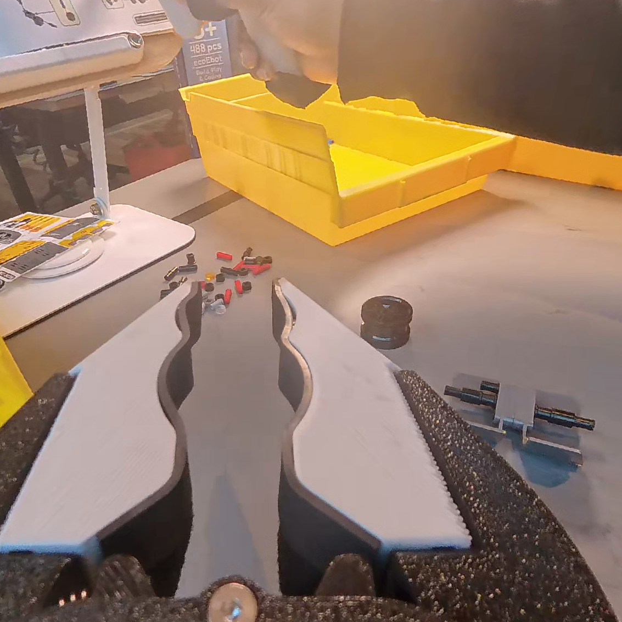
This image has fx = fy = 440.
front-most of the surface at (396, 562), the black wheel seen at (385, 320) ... The surface at (396, 562).
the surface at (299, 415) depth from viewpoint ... 89 millimetres.
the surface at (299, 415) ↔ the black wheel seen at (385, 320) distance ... 193 millimetres.
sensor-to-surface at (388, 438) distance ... 82 millimetres.
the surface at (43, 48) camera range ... 289 millimetres.
